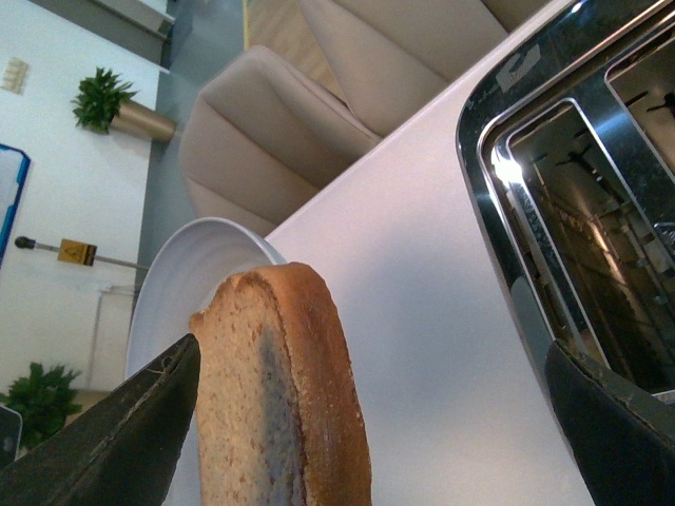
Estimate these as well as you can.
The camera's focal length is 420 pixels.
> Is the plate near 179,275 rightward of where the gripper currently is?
nope
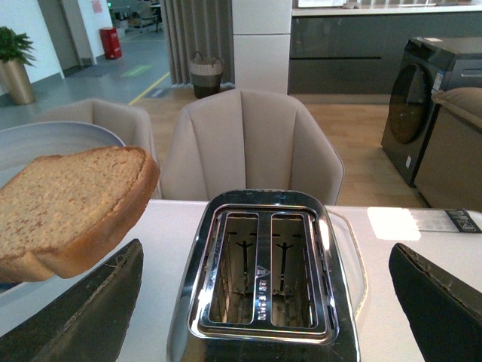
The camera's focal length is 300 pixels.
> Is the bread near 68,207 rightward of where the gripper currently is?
nope
